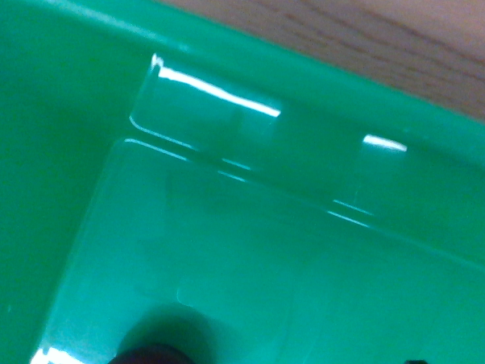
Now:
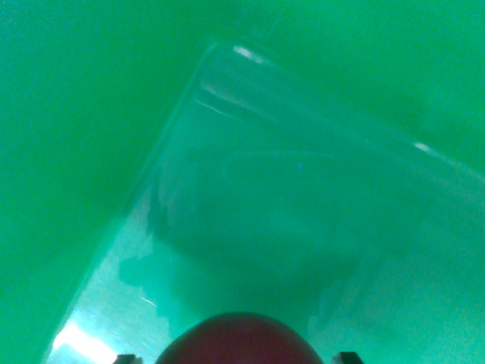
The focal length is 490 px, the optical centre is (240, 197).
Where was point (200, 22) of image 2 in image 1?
[102, 130]
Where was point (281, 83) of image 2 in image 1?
[172, 160]
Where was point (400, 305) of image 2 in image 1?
[282, 310]
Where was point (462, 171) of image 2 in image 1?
[311, 207]
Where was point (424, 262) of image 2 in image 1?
[294, 276]
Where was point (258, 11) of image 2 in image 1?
[142, 118]
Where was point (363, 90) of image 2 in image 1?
[228, 160]
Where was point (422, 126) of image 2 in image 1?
[274, 179]
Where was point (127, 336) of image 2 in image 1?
[83, 360]
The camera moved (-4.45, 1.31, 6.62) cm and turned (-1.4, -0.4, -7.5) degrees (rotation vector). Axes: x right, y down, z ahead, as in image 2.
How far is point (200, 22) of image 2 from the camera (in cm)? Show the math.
Match in image 1: (102, 130)
Lens distortion: small
With the camera's turn undone = (102, 130) rotated by (1.4, 0.4, 7.5) degrees = (116, 101)
Shift in x = 116 − 200 = -84 px
Pixels from centre = 116 − 240 = -124 px
Depth = (focal length × move right − pixels from centre × move ahead) ÷ shift = (490 × (-4.45) − (-124) × 6.62) ÷ (-84) = (-2180.5 − (-820.88)) ÷ (-84) = -1359.62 ÷ (-84) = 16.2 cm
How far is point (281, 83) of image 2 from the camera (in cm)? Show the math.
Match in image 1: (172, 160)
Lens distortion: small
With the camera's turn undone = (172, 160) rotated by (1.4, 0.4, 7.5) degrees = (182, 140)
Shift in x = 182 − 281 = -99 px
Pixels from centre = 182 − 240 = -58 px
Depth = (focal length × move right − pixels from centre × move ahead) ÷ shift = (490 × (-4.45) − (-58) × 6.62) ÷ (-99) = (-2180.5 − (-383.96)) ÷ (-99) = -1796.54 ÷ (-99) = 18.1 cm
